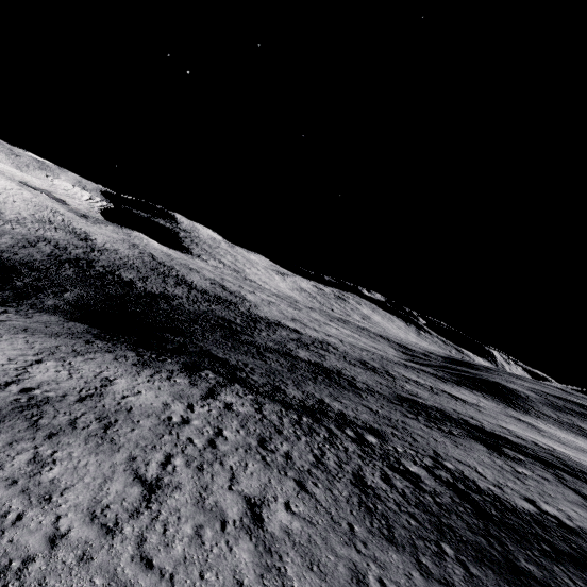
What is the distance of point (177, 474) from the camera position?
1104 cm

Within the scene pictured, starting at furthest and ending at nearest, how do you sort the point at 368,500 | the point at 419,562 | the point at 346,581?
the point at 368,500, the point at 419,562, the point at 346,581

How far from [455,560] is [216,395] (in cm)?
1469

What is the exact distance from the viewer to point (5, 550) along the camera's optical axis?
6.54 metres

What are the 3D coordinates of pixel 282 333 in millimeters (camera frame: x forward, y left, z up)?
(62629, 1997, -7672)

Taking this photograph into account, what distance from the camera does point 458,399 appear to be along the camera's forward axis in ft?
160

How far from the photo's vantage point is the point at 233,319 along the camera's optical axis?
62.4 metres

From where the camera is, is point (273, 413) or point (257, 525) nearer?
point (257, 525)

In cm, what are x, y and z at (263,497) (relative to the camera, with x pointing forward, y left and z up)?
(1125, 100, -686)

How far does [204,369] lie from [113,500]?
18822 mm

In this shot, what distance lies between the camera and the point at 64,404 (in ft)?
45.5

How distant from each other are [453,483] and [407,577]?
9165mm

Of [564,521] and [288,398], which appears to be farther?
[288,398]

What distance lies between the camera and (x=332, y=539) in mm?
10070

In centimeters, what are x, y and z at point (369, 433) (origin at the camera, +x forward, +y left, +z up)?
(2180, -494, -916)

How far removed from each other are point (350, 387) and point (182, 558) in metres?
28.9

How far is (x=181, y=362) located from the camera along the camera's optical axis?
2840 cm

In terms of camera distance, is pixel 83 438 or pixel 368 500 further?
pixel 368 500

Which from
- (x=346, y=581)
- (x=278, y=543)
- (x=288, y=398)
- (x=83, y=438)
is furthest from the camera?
(x=288, y=398)

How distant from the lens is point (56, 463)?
9.74 m

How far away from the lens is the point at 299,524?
1032cm

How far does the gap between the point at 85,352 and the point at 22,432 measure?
14816mm

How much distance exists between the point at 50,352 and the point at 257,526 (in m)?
19.2
